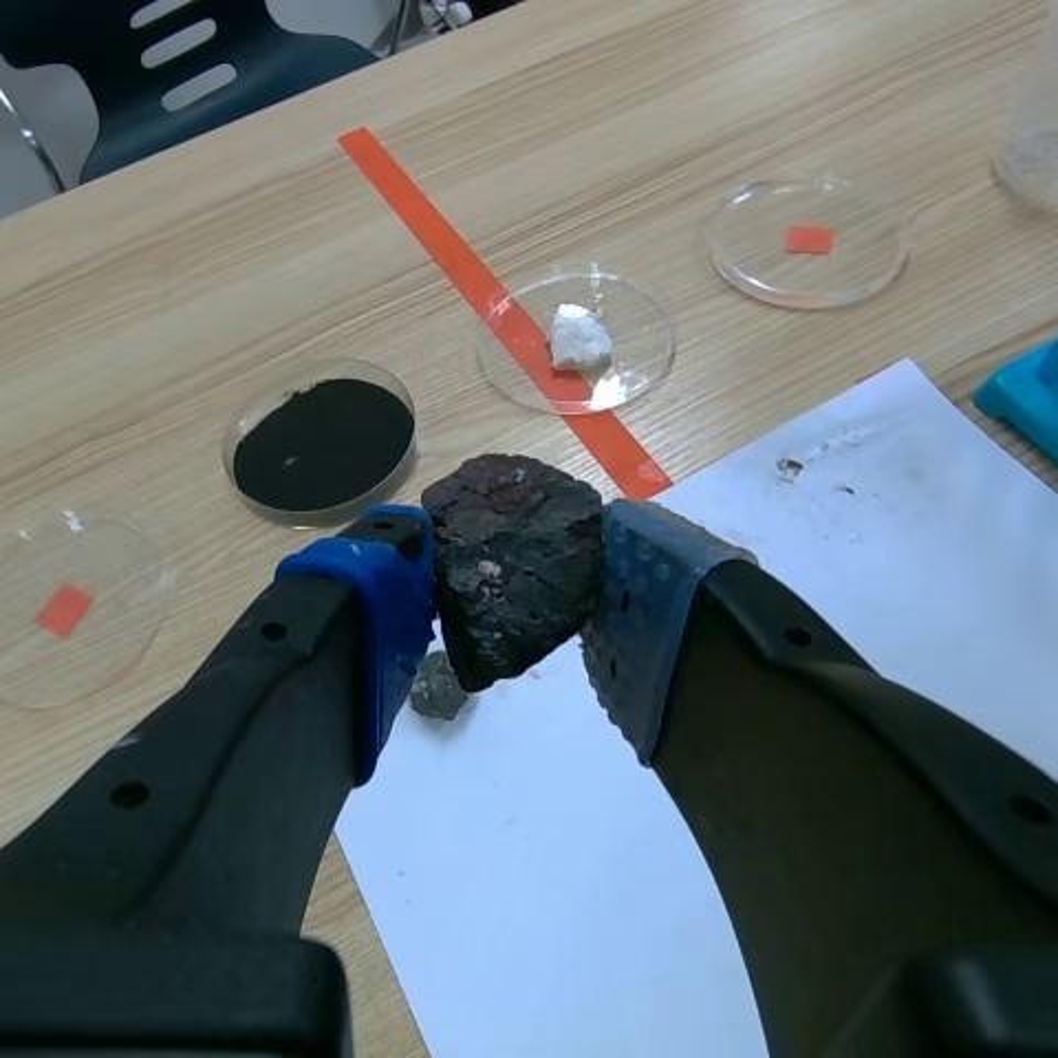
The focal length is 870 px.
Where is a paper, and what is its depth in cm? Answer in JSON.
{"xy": [534, 876], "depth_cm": 27.8}
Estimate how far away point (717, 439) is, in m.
0.362
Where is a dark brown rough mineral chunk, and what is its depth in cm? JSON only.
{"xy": [519, 560], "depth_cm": 13.9}
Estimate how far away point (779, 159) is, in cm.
45.6
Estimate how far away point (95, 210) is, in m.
0.519
